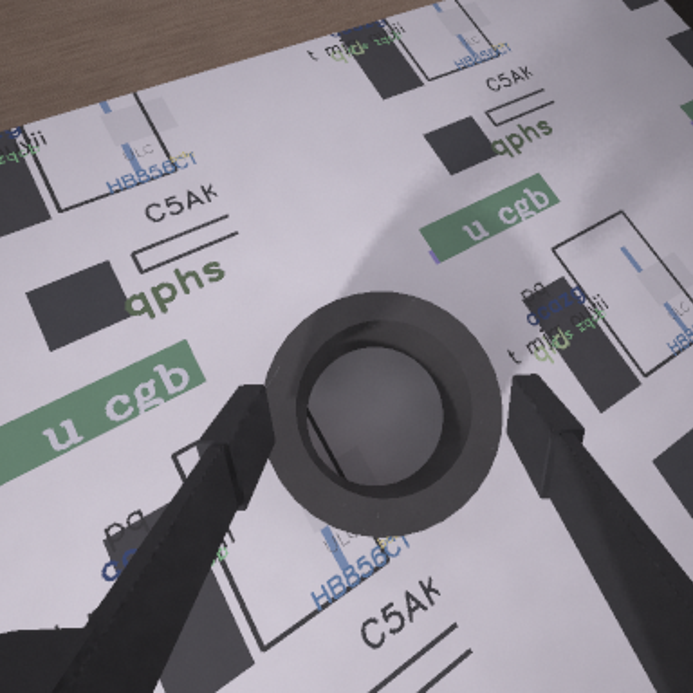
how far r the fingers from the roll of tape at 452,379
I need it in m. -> The roll of tape at 452,379 lies roughly 0.060 m from the fingertips.
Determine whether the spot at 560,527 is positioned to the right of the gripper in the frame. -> Yes.
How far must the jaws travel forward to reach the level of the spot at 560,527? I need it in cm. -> The forward distance from the fingertips along the tool axis to the spot at 560,527 is 3.1 cm.
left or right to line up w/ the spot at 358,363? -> Measured against the claw, the spot at 358,363 lies left.
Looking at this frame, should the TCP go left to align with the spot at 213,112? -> Yes.
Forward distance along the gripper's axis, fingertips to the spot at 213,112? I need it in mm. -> Looking down the gripper's axis, the fingertips are behind the spot at 213,112 by 172 mm.
